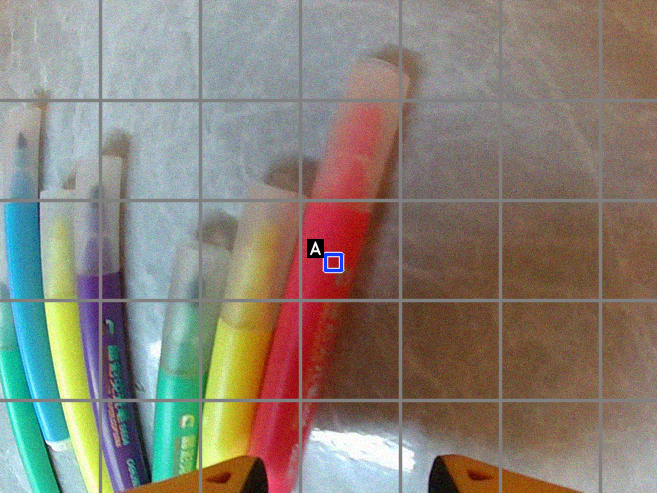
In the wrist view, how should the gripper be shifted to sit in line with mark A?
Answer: 0.1 inches left / 1.4 inches up
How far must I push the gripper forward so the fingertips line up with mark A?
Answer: 1.3 inches
